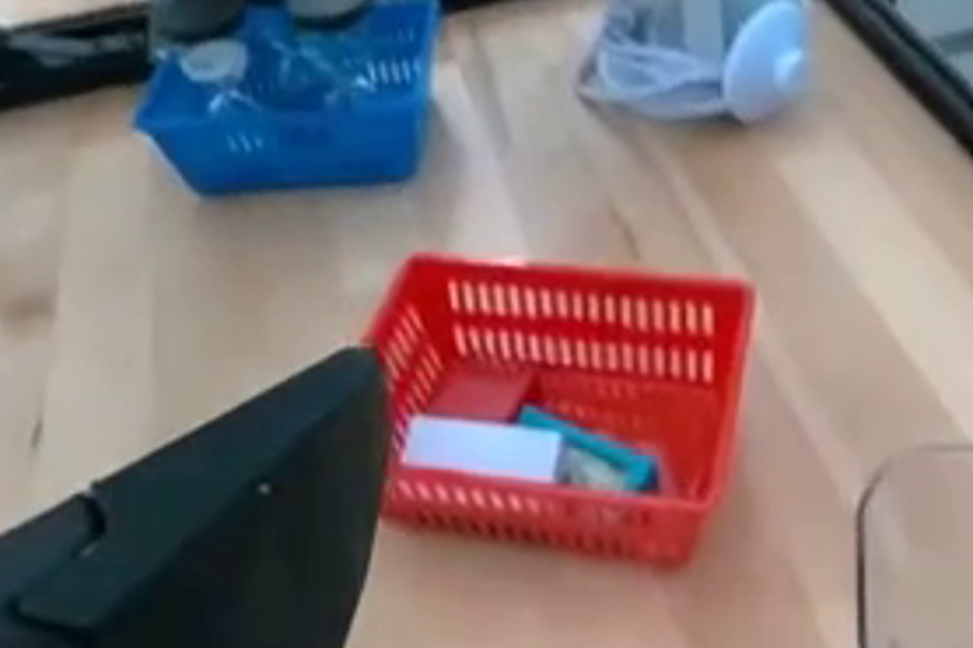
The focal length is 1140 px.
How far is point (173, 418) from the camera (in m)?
0.509
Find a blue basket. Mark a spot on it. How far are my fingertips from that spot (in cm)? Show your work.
Where the fingertips would meet: at (736, 398), depth ~ 10.9 cm
Blue basket: at (292, 138), depth ~ 60.0 cm
Forward = object depth - fingertip depth = 60.0 - 10.9 = 49.1 cm
Right of the fingertips ~ -18.6 cm
Down from the fingertips ~ -5.3 cm
Distance = sqrt(forward**2 + right**2 + down**2) = sqrt(49.1**2 + (-18.6)**2 + (-5.3)**2) = 52.8 cm
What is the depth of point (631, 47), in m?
0.655
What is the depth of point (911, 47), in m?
0.671
